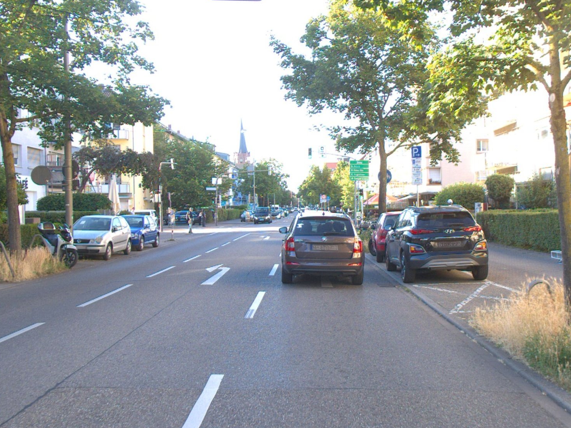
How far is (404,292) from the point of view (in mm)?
11774

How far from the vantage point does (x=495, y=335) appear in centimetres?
744

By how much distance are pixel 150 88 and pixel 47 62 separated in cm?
348

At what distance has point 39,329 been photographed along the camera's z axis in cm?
849

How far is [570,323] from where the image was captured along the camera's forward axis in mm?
5946

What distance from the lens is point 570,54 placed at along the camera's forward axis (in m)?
6.59

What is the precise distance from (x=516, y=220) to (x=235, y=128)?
4002 cm

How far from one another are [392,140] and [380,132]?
92 centimetres

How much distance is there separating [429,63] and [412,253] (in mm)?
5473

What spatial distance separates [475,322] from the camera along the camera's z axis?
807 cm

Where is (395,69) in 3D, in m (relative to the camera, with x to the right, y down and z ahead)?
(4.33, -5.39, 24.26)

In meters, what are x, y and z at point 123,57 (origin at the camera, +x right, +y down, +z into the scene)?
(-4.46, -4.13, 17.43)

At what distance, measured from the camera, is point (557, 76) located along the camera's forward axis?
26.7 ft

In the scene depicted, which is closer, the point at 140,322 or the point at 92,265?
the point at 140,322

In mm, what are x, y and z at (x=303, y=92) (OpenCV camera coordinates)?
(661, -4284, 23053)

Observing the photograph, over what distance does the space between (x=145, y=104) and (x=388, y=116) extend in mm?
9814

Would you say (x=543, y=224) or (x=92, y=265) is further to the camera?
(x=92, y=265)

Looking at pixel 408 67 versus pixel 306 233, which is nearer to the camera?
pixel 306 233

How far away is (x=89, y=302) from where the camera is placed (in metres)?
10.8

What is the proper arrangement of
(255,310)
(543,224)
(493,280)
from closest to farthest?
(255,310)
(493,280)
(543,224)

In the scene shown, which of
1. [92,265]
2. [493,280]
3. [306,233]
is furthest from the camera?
[92,265]

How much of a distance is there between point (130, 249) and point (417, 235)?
577 inches

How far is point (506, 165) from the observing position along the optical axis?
40.6 meters
